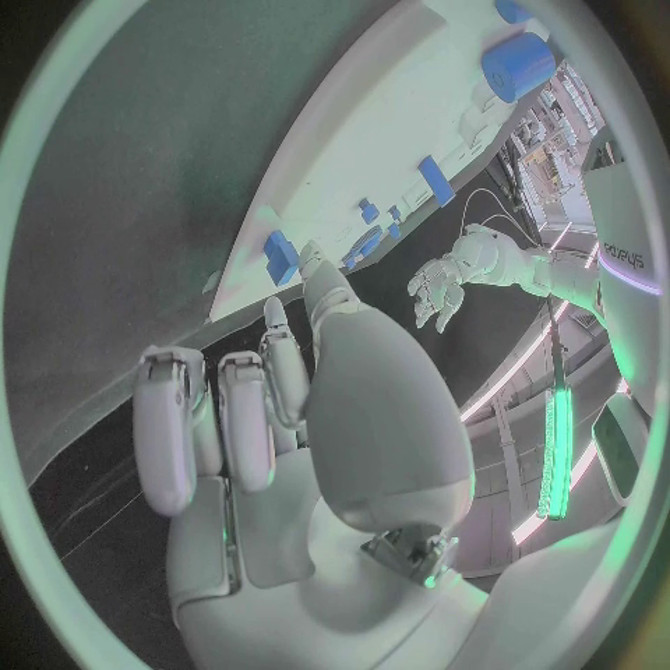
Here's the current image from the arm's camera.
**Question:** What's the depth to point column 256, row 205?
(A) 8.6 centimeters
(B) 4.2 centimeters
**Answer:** A

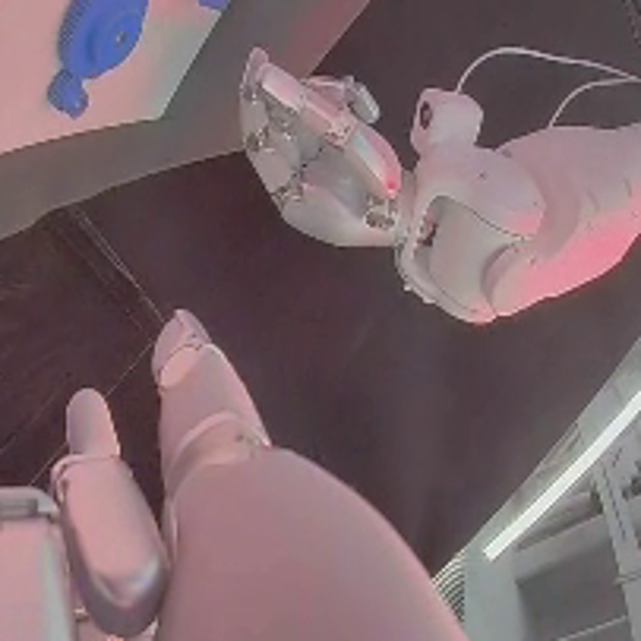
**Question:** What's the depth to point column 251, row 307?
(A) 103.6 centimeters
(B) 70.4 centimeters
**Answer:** A

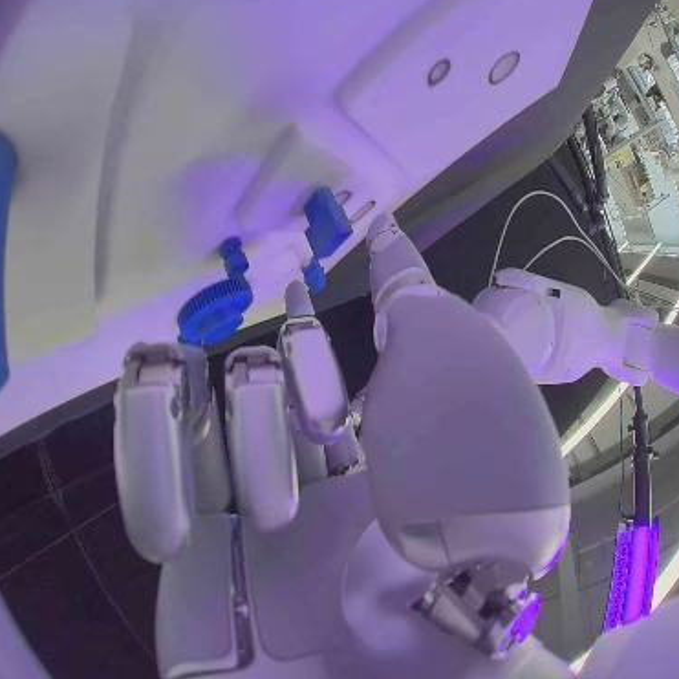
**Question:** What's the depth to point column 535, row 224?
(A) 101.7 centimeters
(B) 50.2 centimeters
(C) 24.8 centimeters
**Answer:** B

